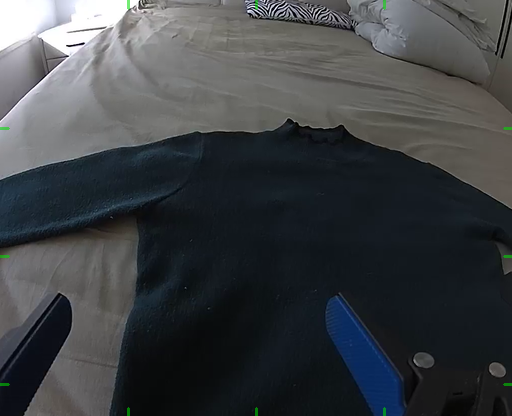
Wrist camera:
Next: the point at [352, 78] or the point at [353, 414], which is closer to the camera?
the point at [353, 414]
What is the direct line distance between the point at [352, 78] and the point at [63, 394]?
90.0 cm
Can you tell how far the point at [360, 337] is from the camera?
8.8 cm
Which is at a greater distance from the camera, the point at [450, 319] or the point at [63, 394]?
the point at [450, 319]
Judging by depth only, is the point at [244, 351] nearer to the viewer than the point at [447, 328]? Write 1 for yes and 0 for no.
1
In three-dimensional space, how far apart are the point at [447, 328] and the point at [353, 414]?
14.7 cm
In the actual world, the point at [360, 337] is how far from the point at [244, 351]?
16.7 cm
